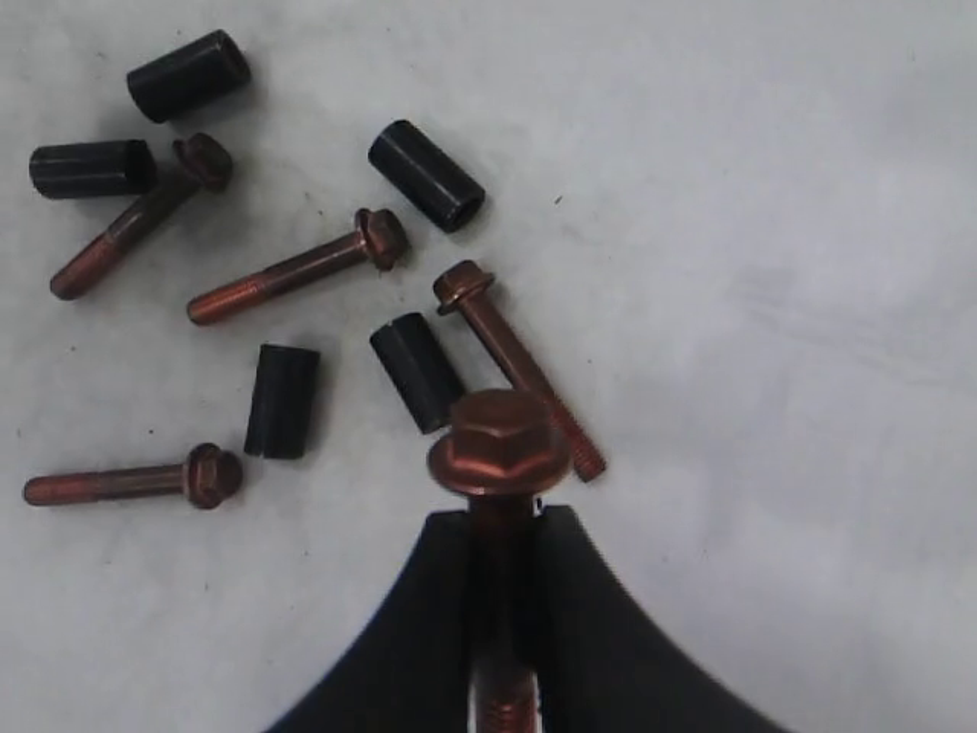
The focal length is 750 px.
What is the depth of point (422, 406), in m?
0.211
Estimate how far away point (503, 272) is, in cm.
22.4
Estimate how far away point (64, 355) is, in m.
0.247
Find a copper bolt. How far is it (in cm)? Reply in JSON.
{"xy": [377, 237], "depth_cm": 21.7}
